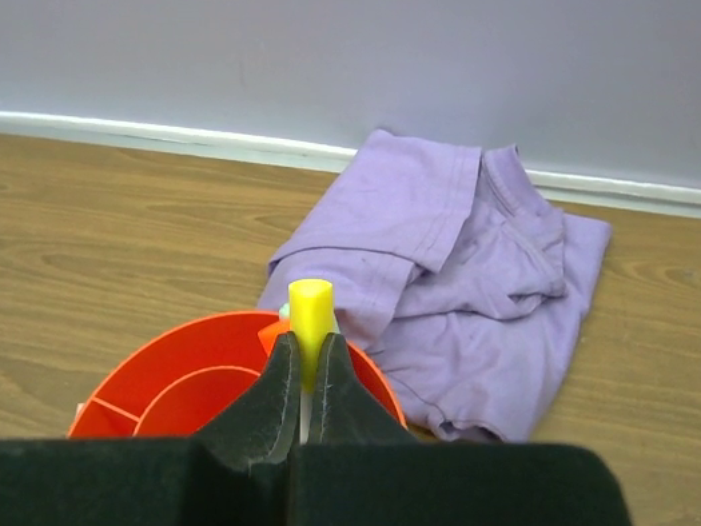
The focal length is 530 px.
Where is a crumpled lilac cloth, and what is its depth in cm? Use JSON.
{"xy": [466, 291], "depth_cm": 32.9}
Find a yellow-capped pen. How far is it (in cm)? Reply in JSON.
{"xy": [309, 314], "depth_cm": 13.5}
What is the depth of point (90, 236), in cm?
43.3
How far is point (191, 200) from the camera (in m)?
0.45
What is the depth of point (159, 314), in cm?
37.8
